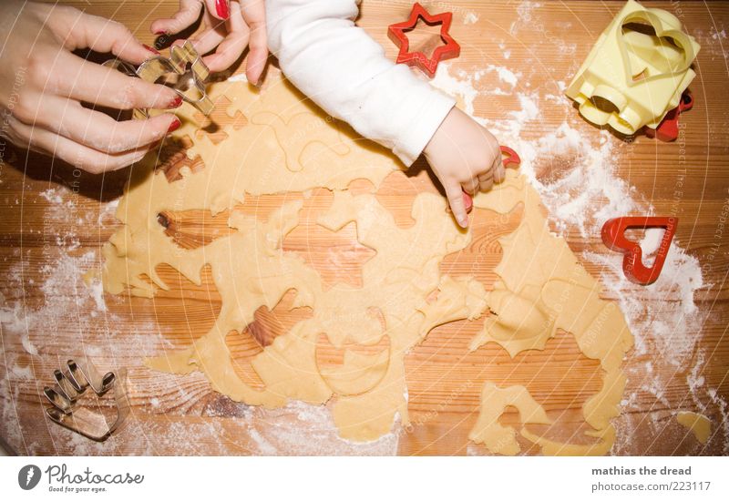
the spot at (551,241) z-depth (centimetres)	38.2
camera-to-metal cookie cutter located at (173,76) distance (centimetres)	38.5
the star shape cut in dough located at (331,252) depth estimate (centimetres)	38.2
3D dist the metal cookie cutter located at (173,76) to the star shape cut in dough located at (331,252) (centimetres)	15.5
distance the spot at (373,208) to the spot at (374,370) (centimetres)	10.3
